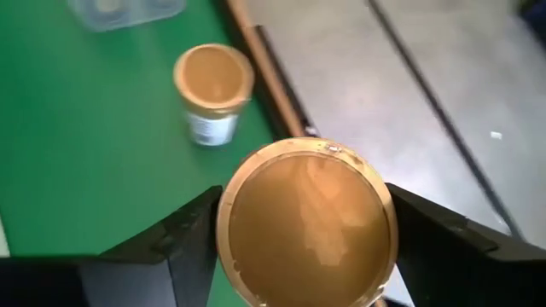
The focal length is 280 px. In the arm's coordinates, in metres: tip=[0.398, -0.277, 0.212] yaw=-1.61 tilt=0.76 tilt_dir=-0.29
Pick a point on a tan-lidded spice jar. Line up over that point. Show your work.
Tan-lidded spice jar: at (306, 225)
Where the gripper would land: (298, 198)
Gap right in the picture ≈ -0.004 m
Gap up in the picture ≈ -0.012 m
Picture right, in the arm's axes = (cos(yaw), sin(yaw)) = (cos(-1.61), sin(-1.61)) = (-0.039, -0.999)
Picture up, in the arm's axes = (-sin(yaw), cos(yaw)) = (0.999, -0.039)
Move = gap right * picture right + gap up * picture up = -0.004 * (-0.039, -0.999) + (-0.012) * (0.999, -0.039) = (-0.012, 0.004) m
Goal = tip + move = (0.398, -0.277) + (-0.012, 0.004) = (0.386, -0.273) m
Length of the move = sqrt((-0.012)^2 + 0.004^2) = 0.013 m
Already lined up (within 0.02 m)? 0.013 < 0.02, so yes
